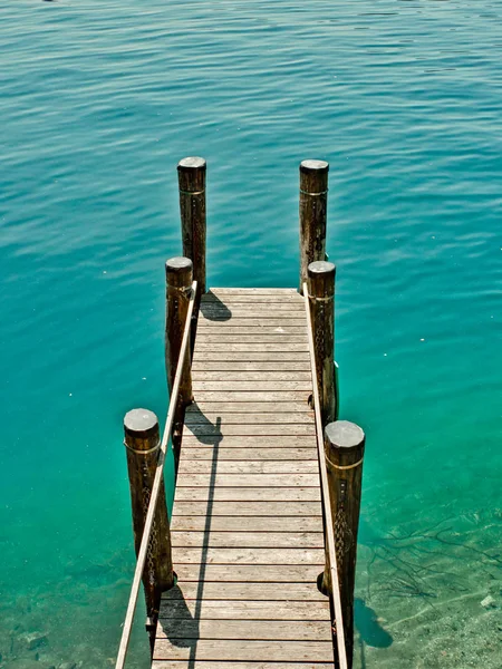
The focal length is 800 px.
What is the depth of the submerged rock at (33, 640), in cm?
893.0
